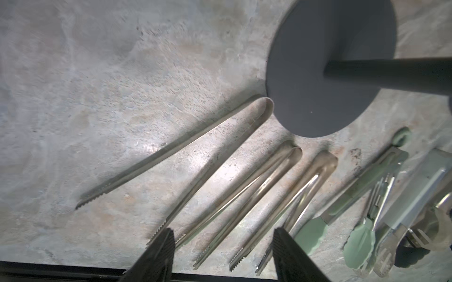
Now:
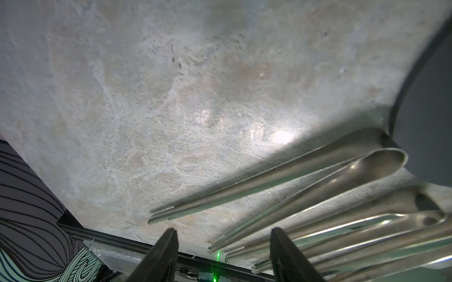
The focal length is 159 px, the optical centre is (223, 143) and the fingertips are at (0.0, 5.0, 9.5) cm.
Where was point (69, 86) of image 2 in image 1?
[27, 31]
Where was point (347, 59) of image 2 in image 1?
[239, 49]
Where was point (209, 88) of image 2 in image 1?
[162, 54]
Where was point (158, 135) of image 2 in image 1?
[112, 92]
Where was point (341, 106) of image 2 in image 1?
[241, 78]
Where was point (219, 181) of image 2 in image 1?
[164, 144]
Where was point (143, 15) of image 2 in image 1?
out of view
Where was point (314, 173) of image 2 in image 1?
[234, 131]
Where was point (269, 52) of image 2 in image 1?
[200, 37]
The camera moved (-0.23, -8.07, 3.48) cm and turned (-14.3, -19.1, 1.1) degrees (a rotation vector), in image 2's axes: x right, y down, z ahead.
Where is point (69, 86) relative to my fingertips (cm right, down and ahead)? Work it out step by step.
In image 1: (27, 31)
Lens distortion: small
With the camera's turn undone = (27, 31) rotated by (14.3, 19.1, -1.1) degrees = (100, 11)
Disparity in y = 11 - 86 = -75 px
Pixels from centre = 11 - 143 = -132 px
Depth = (focal length * move down - pixels from centre * move ahead) / disparity = (159 * (-8.07) - (-132) * 3.48) / (-75) = (-1283.13 - (-459.36)) / (-75) = -823.77 / (-75) = 11.0 cm
Right of the camera: about -10.7 cm
Down from the camera: about -3.7 cm
From the fingertips = (right, down, depth) - fingertips = (-10.7, -3.7, 11.0) - (0.0, 5.0, 9.5) = (-10.7, -8.7, 1.5) cm
Between the fingers? no
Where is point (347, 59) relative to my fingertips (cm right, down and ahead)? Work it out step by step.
In image 1: (239, 49)
Lens distortion: small, but non-square pixels can throw off triangulation
Depth by eye: about 7.9 cm
Right of the camera: about 6.2 cm
Down from the camera: about -3.9 cm
From the fingertips = (right, down, depth) - fingertips = (6.2, -3.9, 7.9) - (0.0, 5.0, 9.5) = (6.2, -8.9, -1.6) cm
Between the fingers? no
